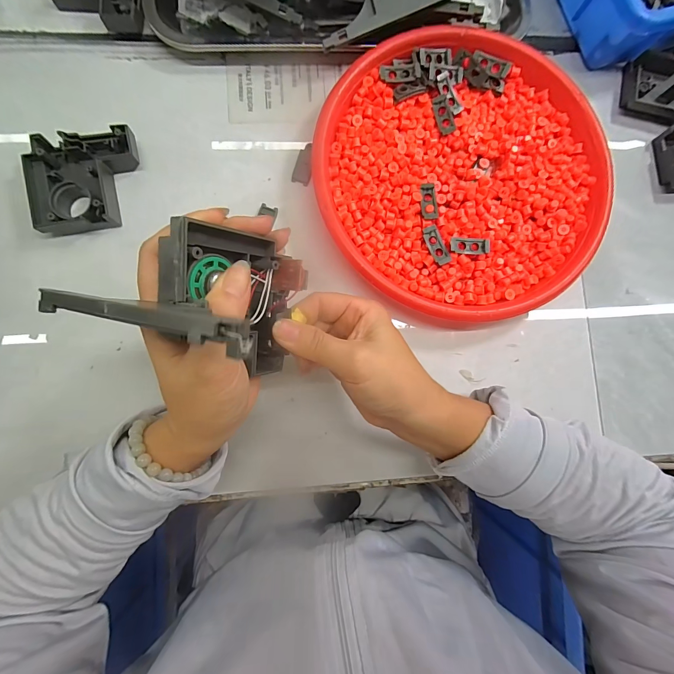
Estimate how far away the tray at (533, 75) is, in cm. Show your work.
Edge pixels: (311, 174), (614, 174)
Real size ≈ 26.5 cm
Apparent size = 614 - 311 = 303 px
Focal length ≈ 330 px
Distance from the camera = focal length · real size / apparent size = 330 · 26.5 / 303 = 28.9 cm
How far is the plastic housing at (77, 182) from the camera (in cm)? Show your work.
Edge pixels: (21, 164), (139, 164)
Real size ≈ 9.7 cm
Apparent size = 139 - 21 = 118 px
Distance from the camera = focal length · real size / apparent size = 330 · 9.7 / 118 = 27.1 cm
